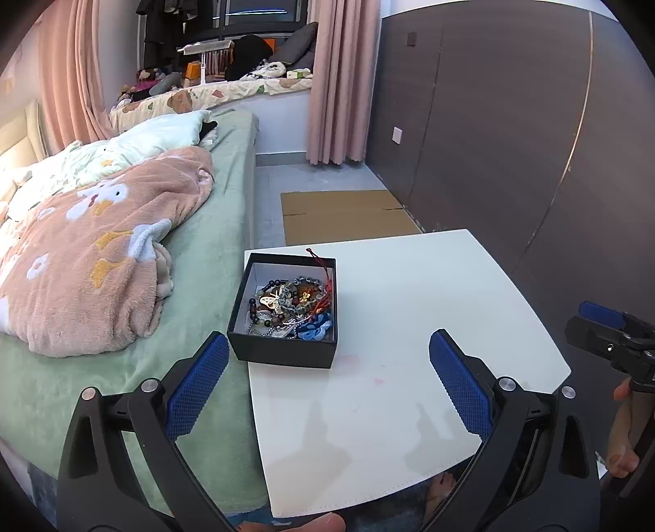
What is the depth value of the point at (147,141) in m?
0.615m
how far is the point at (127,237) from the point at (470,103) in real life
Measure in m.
1.147m
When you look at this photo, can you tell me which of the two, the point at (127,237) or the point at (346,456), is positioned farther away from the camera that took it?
the point at (127,237)
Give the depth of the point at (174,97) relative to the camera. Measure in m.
1.191m
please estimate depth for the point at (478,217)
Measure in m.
0.850m
